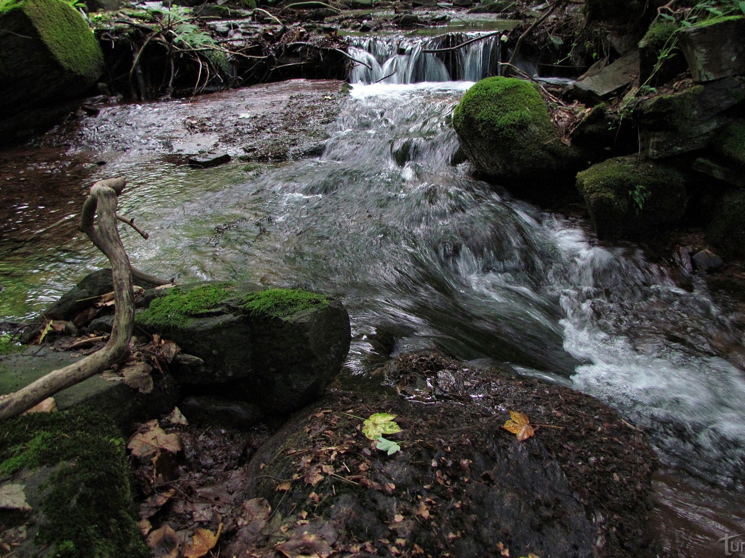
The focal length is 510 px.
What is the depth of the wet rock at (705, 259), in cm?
596.9
